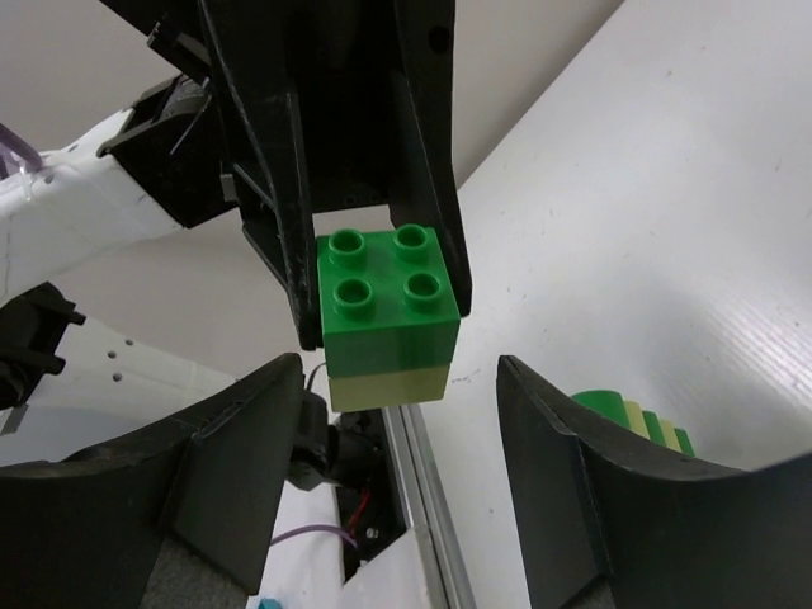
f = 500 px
(1) How distant is the green brick seen at [390, 314] from the gripper fingertips? I need it in cm. Return JSON.
Solution: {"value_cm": 3.9}
